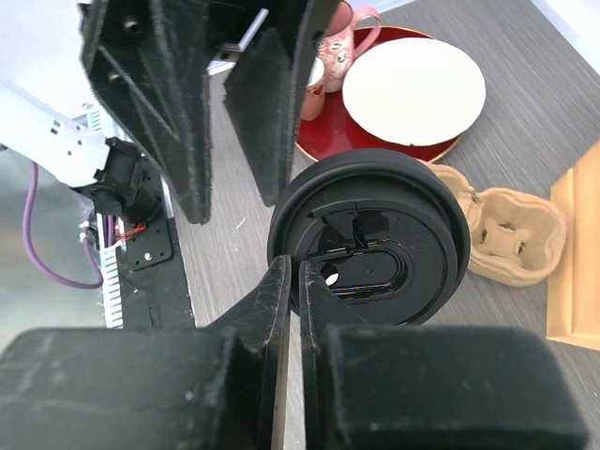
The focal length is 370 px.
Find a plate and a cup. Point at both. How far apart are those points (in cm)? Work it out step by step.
Plate: pixel (413, 91), depth: about 57.6 cm
Cup: pixel (313, 103), depth: about 57.1 cm
Gap across the image: about 16.0 cm
Depth gap = 57.6 - 57.1 = 0.5 cm
Distance = sqrt(gap across the image^2 + depth gap^2) = sqrt(16.0^2 + 0.5^2) = 16.0 cm
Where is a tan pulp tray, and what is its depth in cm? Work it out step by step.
Location: (517, 229)
Edge pixels: (473, 271), (501, 188)
Apparent span = sqrt((501 - 473)^2 + (271 - 188)^2) = 88 px
Real span: about 10.7 cm
Distance from the camera = focal length * real span / apparent span = 370 * 10.7 / 88 = 45.0 cm
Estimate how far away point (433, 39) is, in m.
0.587
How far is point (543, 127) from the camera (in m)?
0.546
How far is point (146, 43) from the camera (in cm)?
14.7
